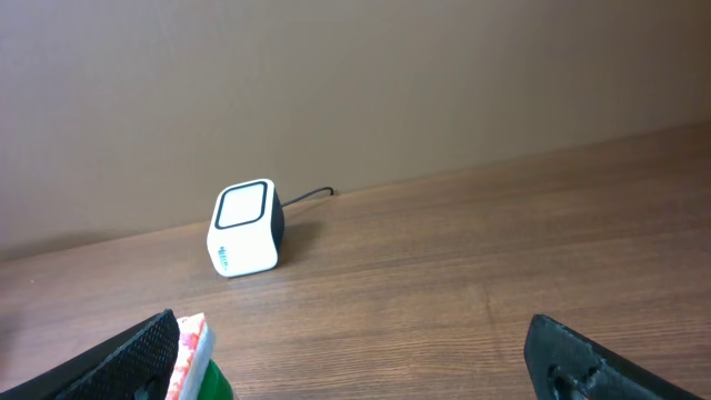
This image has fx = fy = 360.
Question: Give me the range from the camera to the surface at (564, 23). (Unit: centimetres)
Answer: 50.9

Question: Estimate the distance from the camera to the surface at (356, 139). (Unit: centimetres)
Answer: 60.5

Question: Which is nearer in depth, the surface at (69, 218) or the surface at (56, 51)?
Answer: surface at (56, 51)

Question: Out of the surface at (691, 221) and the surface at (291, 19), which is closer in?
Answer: surface at (691, 221)

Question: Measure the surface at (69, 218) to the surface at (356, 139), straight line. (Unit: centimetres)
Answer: 60.2

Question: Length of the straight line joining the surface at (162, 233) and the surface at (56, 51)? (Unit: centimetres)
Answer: 34.2

